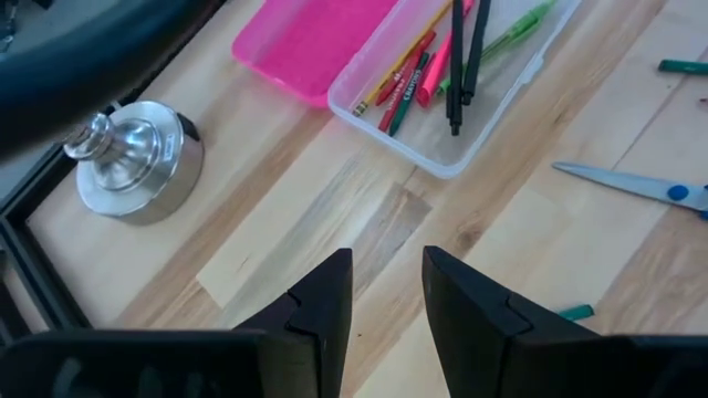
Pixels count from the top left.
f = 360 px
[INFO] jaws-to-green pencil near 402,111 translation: right: 2.9 centimetres, then up: 2.3 centimetres, then forward: 22.9 centimetres
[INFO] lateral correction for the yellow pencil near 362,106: left: 0.6 centimetres
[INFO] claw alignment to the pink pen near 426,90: right: 4.9 centimetres, then up: 4.1 centimetres
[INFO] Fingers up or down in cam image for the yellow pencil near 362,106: up
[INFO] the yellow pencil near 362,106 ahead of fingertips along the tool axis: 24.0 centimetres
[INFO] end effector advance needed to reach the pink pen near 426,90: 22.8 centimetres
